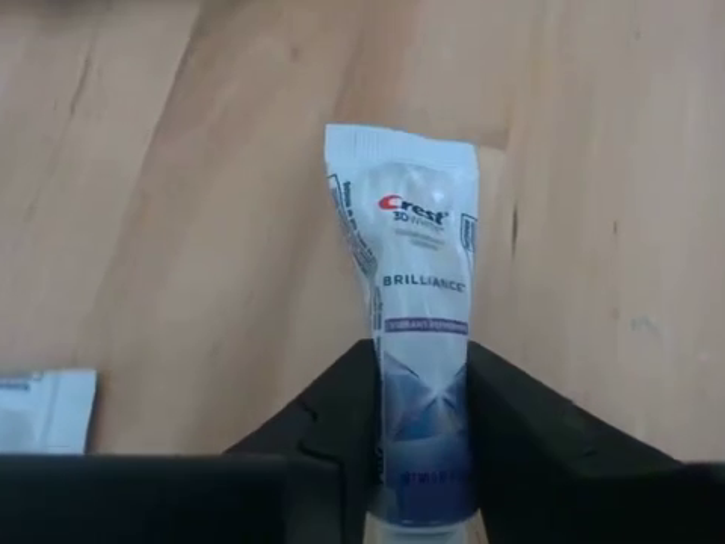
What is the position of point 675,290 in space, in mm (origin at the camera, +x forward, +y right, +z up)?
(112, 74, -4)

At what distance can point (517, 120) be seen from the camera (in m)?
0.126

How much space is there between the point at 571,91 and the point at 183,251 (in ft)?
0.354

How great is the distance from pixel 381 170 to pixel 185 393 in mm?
68

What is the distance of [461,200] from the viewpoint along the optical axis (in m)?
0.106

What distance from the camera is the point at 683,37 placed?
12.8 centimetres

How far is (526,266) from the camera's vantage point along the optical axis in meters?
0.116

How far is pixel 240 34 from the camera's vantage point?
0.139 m

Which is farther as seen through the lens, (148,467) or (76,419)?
(76,419)

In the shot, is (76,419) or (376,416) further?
(76,419)

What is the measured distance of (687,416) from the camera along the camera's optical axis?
0.346 feet

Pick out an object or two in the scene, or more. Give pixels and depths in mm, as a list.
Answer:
- white Crest toothpaste tube [411,287]: 94 mm

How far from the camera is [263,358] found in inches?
4.56

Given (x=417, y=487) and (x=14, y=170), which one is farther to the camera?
(x=14, y=170)

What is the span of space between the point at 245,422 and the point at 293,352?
0.019 m

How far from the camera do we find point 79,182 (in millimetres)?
131

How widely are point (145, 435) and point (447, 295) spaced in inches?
3.00

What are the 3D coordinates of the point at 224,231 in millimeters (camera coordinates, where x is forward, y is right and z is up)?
(124, -34, 10)
